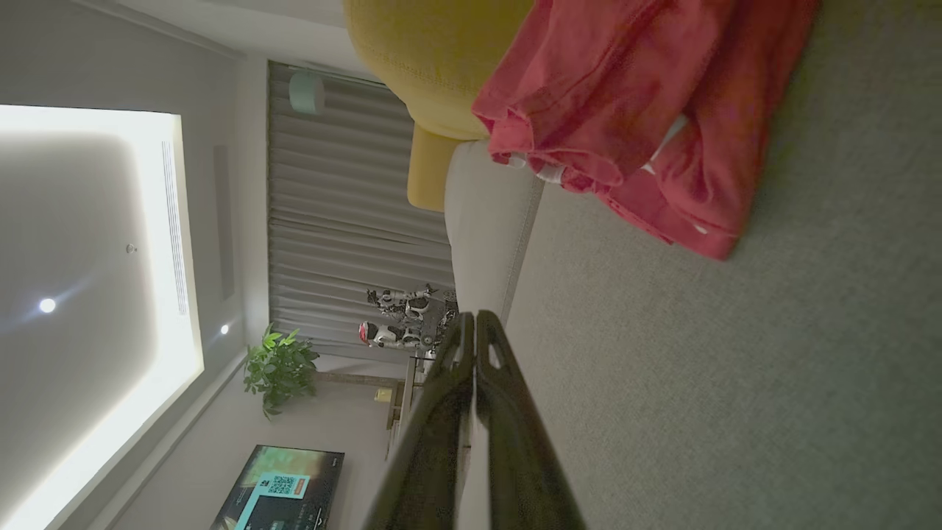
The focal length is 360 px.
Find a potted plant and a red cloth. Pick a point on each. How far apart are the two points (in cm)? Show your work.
Potted plant: at (280, 369), depth ≈ 349.5 cm
Red cloth: at (616, 63), depth ≈ 15.0 cm
Gap in the image plane ≈ 208.1 cm
Depth gap = 349.5 - 15.0 = 334.5 cm
Total distance = sqrt(gap in the image plane^2 + depth gap^2) = sqrt(208.1^2 + 334.5^2) = 393.9 cm
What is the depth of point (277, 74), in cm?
333.8
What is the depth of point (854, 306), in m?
0.111
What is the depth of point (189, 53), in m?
2.611
